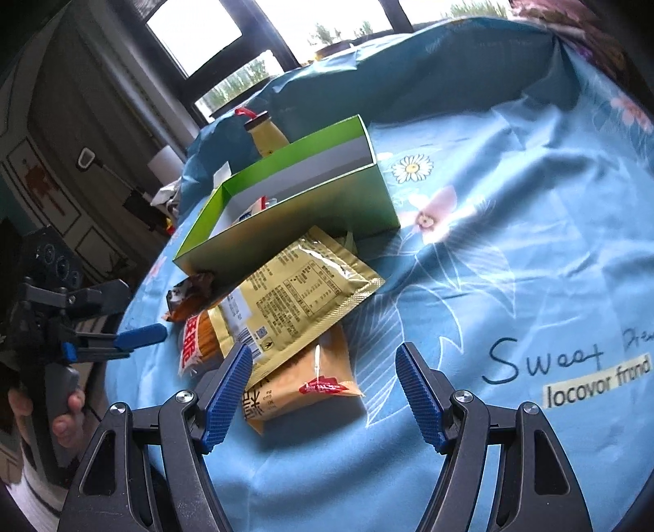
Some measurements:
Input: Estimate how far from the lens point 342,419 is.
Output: 140 mm
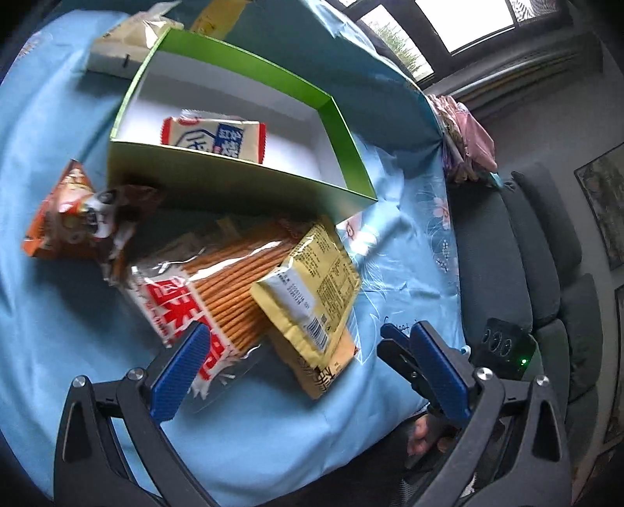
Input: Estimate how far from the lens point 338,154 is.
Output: 313 mm
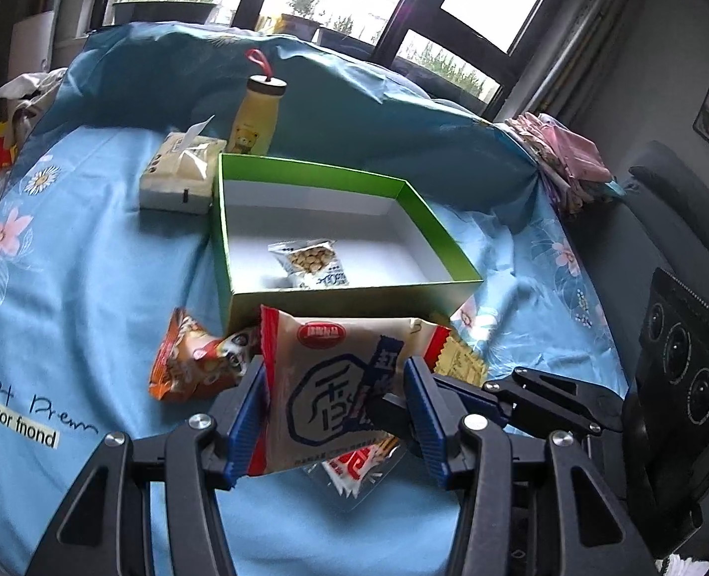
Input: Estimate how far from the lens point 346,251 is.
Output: 379 mm
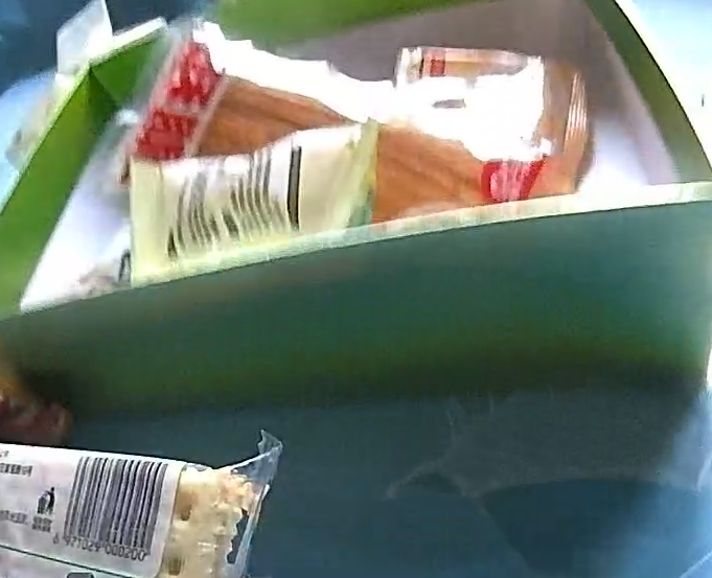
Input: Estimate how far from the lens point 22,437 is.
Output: 213 mm
